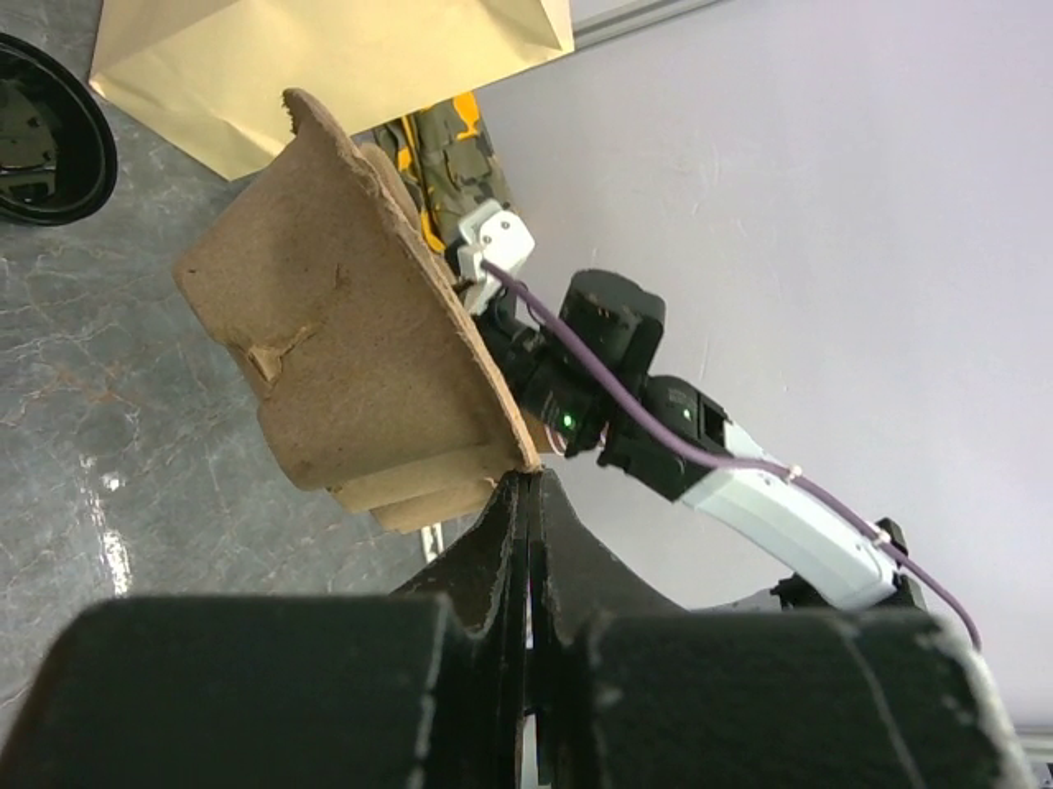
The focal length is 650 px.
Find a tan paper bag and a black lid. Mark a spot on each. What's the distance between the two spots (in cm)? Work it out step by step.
Tan paper bag: pixel (199, 69), depth ~ 37.3 cm
Black lid: pixel (56, 138), depth ~ 34.5 cm
Difference in the image plane ~ 8.1 cm
Depth difference = 37.3 - 34.5 = 2.8 cm
Straight-line distance = sqrt(difference in the image plane**2 + depth difference**2) = sqrt(8.1**2 + 2.8**2) = 8.6 cm
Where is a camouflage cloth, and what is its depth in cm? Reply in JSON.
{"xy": [440, 148], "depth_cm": 73.5}
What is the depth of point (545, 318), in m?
0.425
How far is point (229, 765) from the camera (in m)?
0.029
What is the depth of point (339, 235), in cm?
13.7
